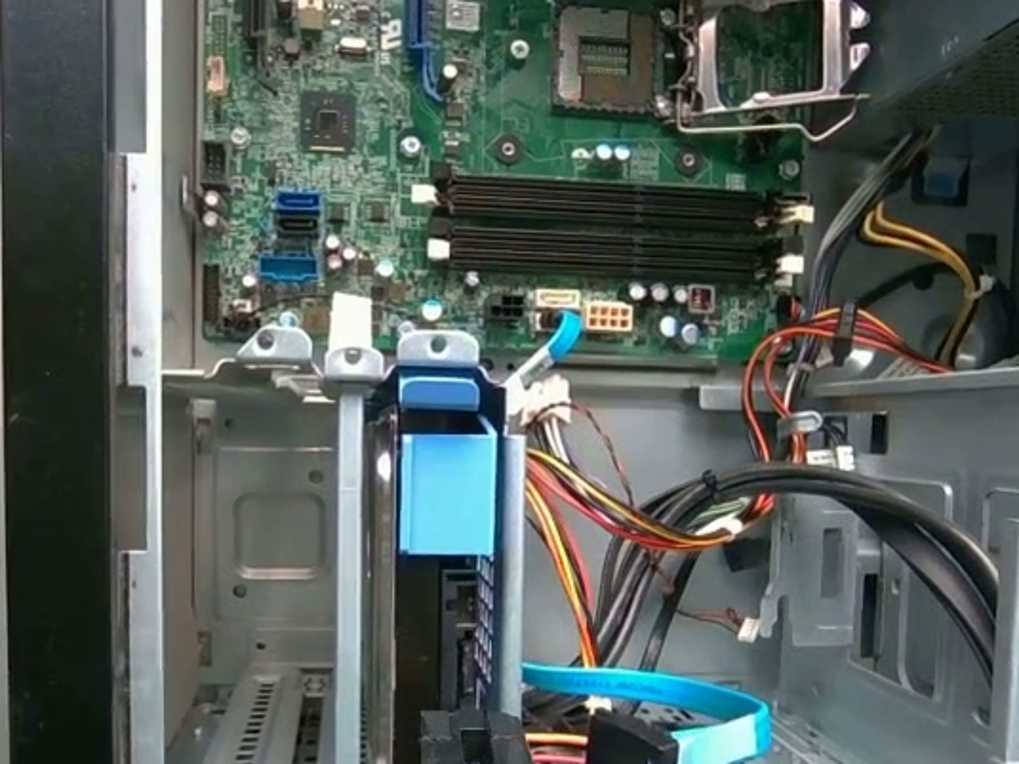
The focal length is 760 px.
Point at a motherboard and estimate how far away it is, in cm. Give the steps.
Pixel: (475, 166)
Opposite edges: (199, 181), (800, 181)
Span in the image = 800 − 199 = 601 px
Real span ≈ 24.8 cm
Depth = focal length × real span / span in the image = 760 × 24.8 / 601 = 31.4 cm
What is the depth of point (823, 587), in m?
0.283
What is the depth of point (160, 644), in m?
0.152
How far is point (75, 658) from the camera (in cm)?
14.2
